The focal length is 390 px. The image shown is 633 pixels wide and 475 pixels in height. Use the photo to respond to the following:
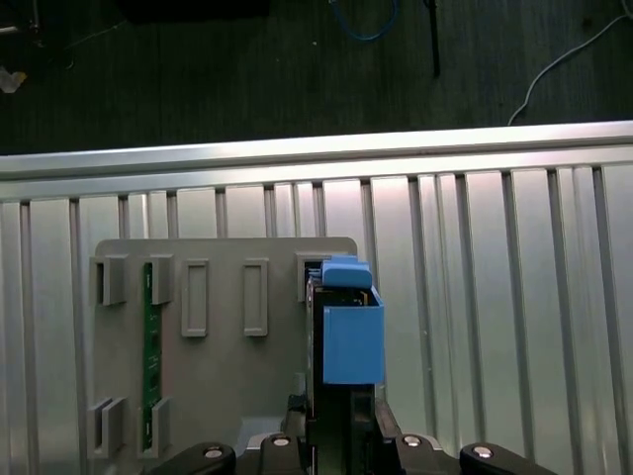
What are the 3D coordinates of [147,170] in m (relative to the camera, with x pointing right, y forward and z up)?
(-0.138, 0.318, 0.059)

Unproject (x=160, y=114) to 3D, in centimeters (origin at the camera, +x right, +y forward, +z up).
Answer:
(-46.0, 114.6, 37.8)

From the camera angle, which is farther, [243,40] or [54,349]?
[243,40]

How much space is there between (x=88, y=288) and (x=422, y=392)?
0.28 m

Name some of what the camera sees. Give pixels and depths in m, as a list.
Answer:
- green board (150,336): 0.291 m
- holder (228,387): 0.304 m

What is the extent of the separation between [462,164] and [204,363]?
0.865 ft

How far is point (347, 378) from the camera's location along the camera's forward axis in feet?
0.41

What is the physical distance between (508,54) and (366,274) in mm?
1327

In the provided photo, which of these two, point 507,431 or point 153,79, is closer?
point 507,431

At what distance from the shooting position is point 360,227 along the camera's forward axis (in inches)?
12.67

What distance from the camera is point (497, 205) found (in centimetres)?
32.6

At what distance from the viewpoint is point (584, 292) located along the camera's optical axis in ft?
1.07

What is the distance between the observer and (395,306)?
12.61 inches

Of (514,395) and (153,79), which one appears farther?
(153,79)

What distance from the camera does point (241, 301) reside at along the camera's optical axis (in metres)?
0.30

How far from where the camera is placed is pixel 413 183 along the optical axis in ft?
1.08

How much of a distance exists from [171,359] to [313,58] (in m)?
1.08

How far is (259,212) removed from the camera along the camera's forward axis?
319 millimetres
